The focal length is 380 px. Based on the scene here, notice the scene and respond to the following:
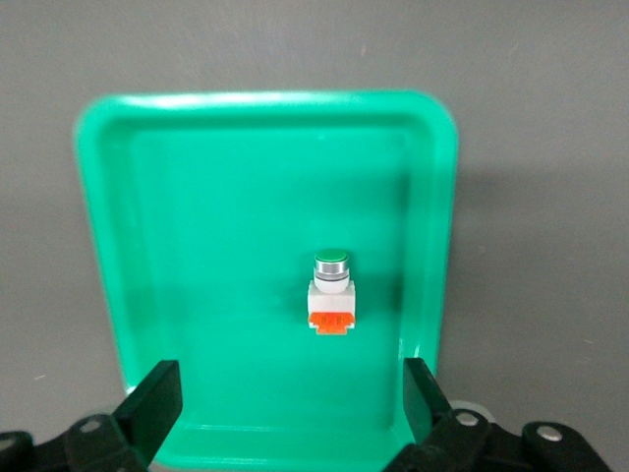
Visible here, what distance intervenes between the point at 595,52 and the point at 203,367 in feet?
1.28

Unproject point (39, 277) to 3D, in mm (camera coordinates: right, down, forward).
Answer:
(-241, 33, 328)

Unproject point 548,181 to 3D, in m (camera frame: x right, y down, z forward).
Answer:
(0.173, -0.044, 0.282)

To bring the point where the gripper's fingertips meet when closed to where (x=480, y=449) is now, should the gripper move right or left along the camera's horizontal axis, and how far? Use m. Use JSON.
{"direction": "right", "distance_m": 0.051}

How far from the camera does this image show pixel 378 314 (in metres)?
0.32

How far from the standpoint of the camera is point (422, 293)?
289 mm

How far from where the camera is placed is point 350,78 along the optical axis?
0.27 meters

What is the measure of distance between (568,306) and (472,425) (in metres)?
0.27

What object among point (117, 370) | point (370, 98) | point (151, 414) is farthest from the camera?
point (117, 370)

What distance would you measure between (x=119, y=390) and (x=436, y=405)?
1.147ft

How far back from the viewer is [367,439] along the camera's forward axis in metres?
0.36

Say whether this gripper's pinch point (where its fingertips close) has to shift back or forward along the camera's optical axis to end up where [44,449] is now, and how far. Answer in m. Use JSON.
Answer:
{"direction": "back", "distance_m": 0.061}

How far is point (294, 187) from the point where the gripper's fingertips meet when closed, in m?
0.16

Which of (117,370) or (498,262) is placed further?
(117,370)

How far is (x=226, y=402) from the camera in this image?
360 mm

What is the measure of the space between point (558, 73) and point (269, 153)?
20.9cm

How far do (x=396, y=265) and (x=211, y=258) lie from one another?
0.495 ft

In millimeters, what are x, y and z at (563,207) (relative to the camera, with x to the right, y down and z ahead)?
(188, -25, 288)

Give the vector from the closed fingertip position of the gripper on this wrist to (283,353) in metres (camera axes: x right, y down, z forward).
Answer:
(-0.020, 0.039, 0.176)

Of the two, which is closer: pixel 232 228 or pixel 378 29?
pixel 378 29

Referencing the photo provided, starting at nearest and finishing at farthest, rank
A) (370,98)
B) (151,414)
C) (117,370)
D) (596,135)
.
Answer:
(151,414) < (370,98) < (596,135) < (117,370)

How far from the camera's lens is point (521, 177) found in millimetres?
282

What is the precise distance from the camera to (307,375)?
1.136 ft

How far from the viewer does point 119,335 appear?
1.015ft

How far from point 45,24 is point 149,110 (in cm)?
9.7

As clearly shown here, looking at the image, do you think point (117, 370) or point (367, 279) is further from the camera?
point (117, 370)

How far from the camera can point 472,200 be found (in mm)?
289
